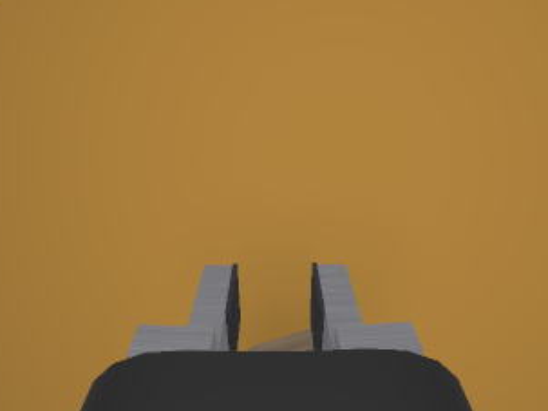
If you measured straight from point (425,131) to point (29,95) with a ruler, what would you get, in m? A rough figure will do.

0.18m

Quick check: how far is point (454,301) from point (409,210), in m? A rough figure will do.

0.04m

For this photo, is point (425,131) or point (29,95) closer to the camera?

point (425,131)

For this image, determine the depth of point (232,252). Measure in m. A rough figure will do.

0.17m

